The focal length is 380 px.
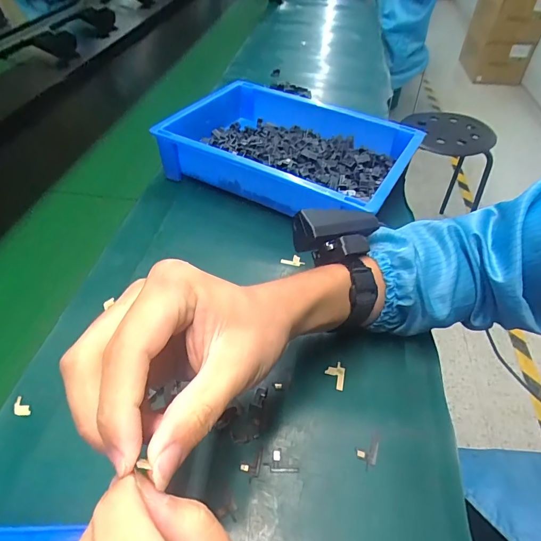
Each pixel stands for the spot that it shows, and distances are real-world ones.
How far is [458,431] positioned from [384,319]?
896 mm

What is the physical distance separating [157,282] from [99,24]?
4.232ft

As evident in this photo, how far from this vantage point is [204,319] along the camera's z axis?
198mm

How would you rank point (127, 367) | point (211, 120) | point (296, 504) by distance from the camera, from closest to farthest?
point (127, 367) < point (296, 504) < point (211, 120)

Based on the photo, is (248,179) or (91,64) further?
(91,64)

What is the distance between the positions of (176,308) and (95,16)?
4.274 ft

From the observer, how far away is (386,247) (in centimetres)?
32.9

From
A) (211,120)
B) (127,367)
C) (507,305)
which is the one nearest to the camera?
(127,367)

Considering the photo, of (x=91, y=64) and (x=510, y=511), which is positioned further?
(x=91, y=64)

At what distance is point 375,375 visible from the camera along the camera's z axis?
34.1 cm

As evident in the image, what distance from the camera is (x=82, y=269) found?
1.390ft

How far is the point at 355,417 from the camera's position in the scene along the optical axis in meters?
0.31

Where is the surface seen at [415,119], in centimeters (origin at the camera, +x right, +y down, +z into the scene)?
(49.1, -51.5, 128.6)

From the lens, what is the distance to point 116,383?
158mm

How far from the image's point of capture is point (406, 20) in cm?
169.1

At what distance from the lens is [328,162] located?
1.674 ft

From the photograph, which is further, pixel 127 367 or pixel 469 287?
pixel 469 287

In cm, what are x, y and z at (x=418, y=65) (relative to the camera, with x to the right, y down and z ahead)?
(79.4, -109.9, 202.4)

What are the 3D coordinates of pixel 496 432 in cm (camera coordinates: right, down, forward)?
(60.3, 43.1, 101.0)

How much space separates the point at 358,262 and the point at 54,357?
0.27m

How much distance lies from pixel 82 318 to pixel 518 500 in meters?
0.48

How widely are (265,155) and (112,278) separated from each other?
247 millimetres

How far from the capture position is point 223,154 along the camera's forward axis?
1.464ft
